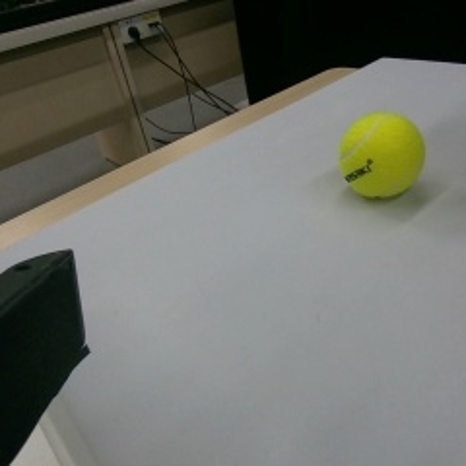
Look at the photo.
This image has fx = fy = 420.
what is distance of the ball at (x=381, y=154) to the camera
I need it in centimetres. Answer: 31.9 centimetres
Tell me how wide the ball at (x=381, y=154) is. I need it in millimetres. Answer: 65 millimetres
